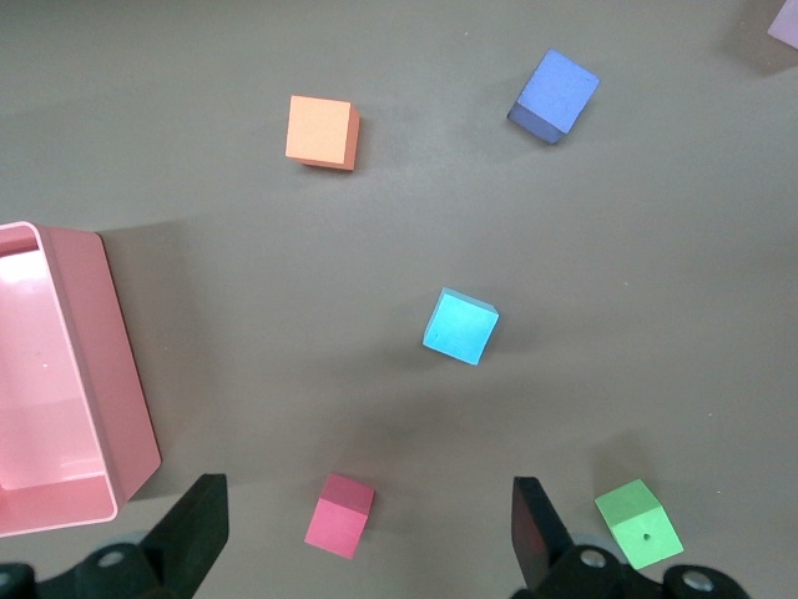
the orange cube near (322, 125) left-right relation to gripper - Left
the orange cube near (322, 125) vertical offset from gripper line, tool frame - Up 21 cm
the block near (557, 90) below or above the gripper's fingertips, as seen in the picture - Above
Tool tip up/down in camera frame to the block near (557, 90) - Up
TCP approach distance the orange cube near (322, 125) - 33 cm
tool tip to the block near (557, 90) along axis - 32 cm
